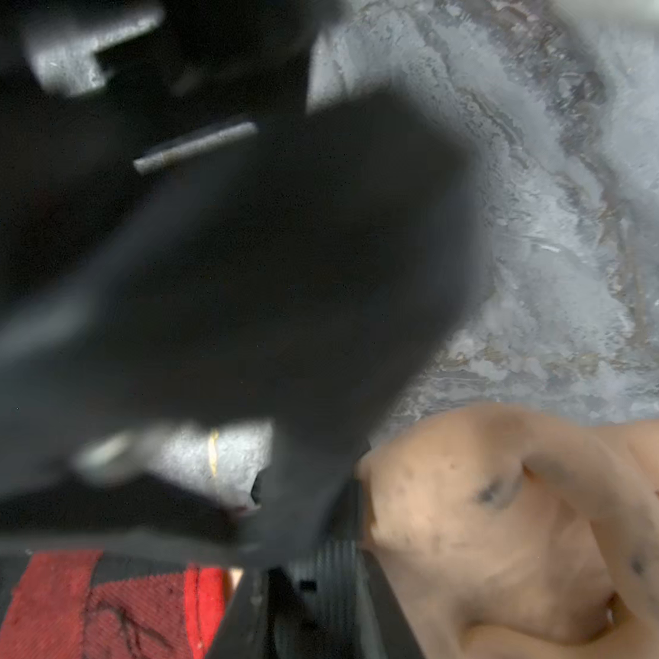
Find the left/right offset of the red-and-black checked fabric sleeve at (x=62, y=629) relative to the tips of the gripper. Left: 3 in
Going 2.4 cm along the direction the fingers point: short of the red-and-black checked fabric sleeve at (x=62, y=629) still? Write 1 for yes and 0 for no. 0
